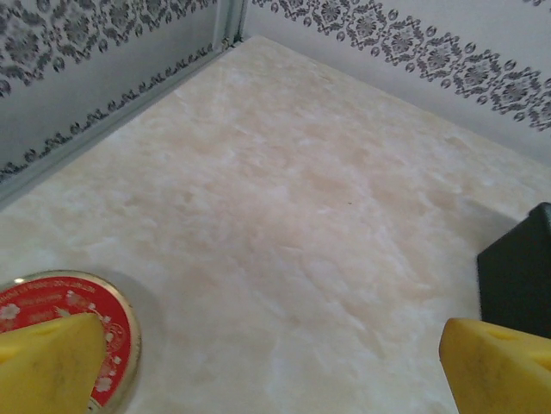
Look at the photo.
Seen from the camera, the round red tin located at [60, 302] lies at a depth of 196 mm.
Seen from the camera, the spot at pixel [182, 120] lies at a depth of 386 mm.
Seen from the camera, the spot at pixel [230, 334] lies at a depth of 247 mm.
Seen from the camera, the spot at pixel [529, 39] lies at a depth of 446 mm.
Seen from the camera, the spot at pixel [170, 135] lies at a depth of 364 mm.
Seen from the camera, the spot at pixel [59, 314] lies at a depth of 192 mm.
